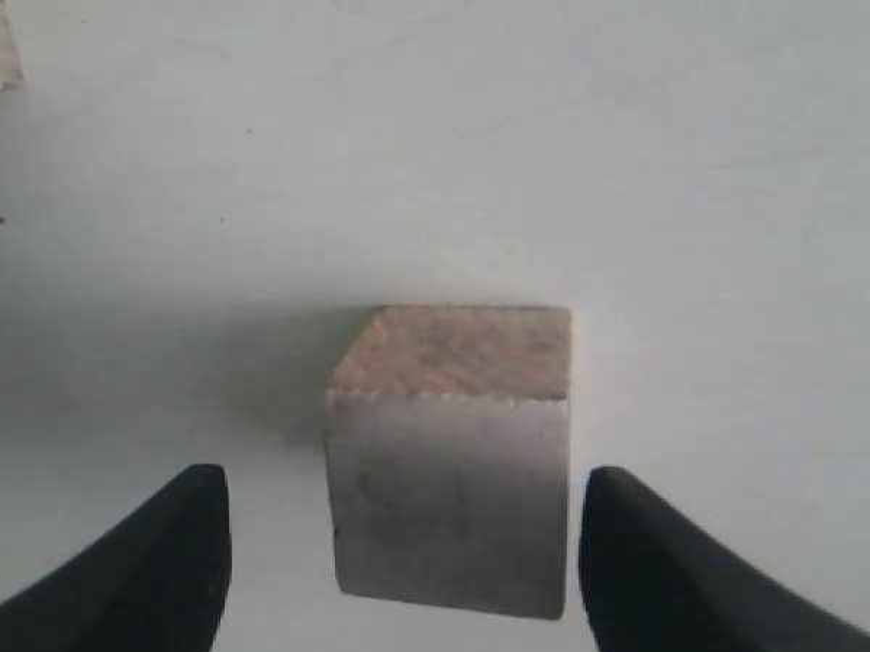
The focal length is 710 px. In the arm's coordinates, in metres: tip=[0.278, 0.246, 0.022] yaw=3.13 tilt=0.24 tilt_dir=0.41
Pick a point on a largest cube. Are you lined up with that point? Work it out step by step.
Largest cube: pixel (450, 406)
Where the gripper would land: (413, 520)
Gap right in the picture ≈ 0.005 m
Gap up in the picture ≈ 0.024 m
Picture right, in the arm's axes = (cos(yaw), sin(yaw)) = (cos(3.13), sin(3.13)) = (-1.000, 0.012)
Picture up, in the arm's axes = (-sin(yaw), cos(yaw)) = (-0.012, -1.000)
Move = gap right × picture right + gap up × picture up = 0.005 × (-1.000, 0.012) + 0.024 × (-0.012, -1.000) = (-0.005, -0.024) m
Target = tip + move = (0.278, 0.246) + (-0.005, -0.024) = (0.273, 0.222) m
Distance to move = √((-0.005)² + (-0.024)²) = 0.025 m
Lined up (within 0.02 m)? 0.025 ≥ 0.02, so no
